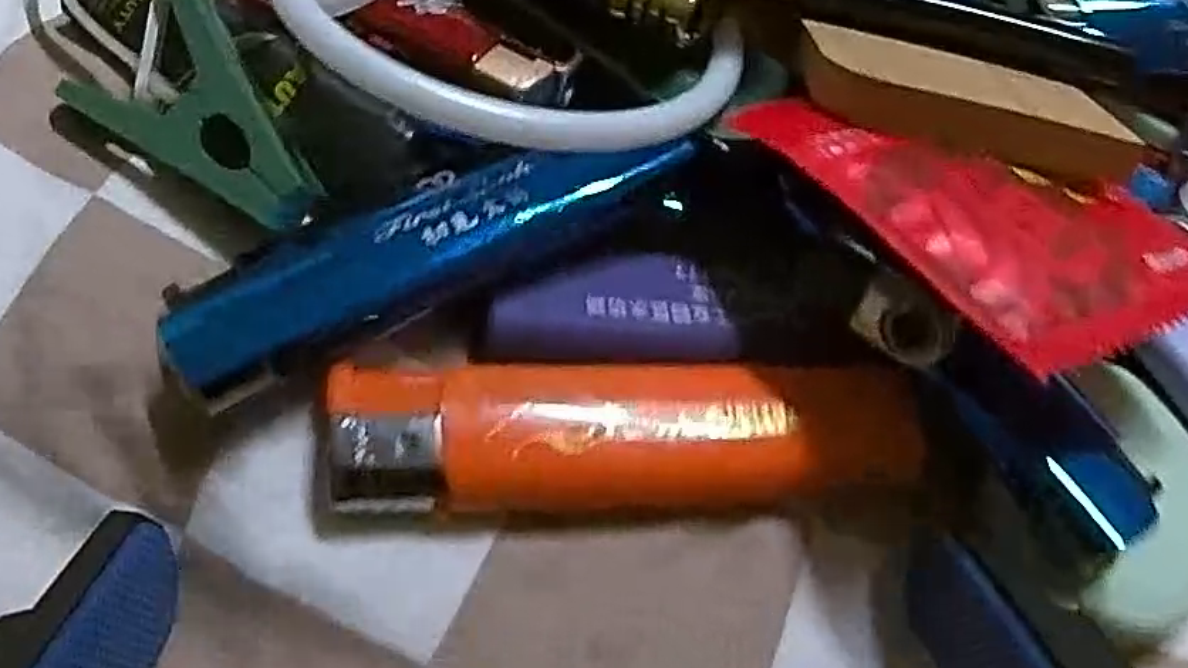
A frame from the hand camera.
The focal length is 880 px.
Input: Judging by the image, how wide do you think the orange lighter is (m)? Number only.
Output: 0.020
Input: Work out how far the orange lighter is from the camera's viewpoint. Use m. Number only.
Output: 0.109
